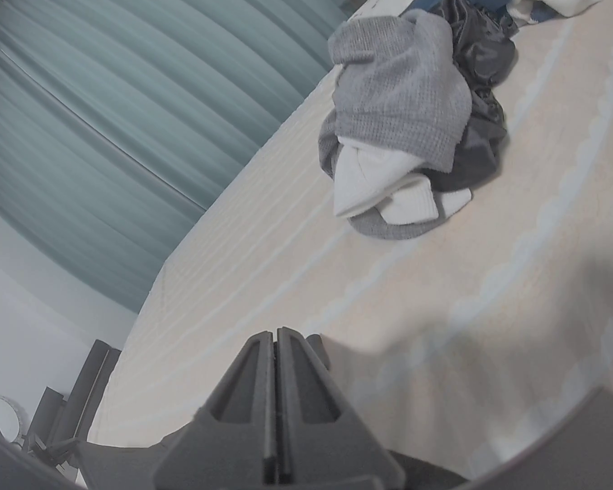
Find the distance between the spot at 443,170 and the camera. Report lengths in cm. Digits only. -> 15
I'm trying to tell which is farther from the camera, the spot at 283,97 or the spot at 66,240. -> spot at 66,240
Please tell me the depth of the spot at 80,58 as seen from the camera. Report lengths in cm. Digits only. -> 72
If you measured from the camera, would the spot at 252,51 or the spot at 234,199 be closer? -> spot at 234,199
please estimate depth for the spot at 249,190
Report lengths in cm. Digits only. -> 76
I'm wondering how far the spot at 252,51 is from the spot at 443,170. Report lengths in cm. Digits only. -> 141
